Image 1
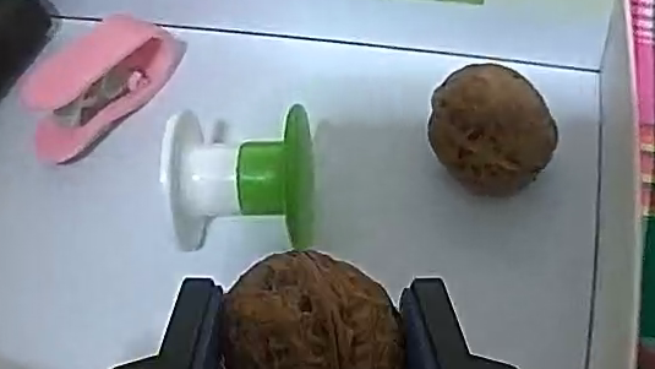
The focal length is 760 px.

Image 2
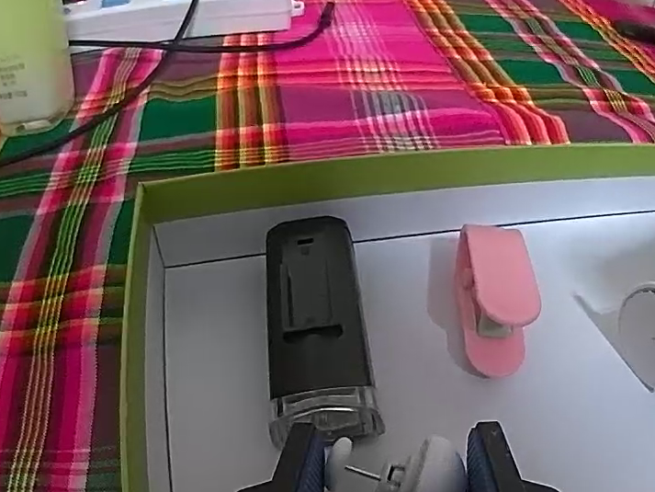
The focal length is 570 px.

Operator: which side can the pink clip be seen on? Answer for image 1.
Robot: left
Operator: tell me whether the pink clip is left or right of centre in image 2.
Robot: right
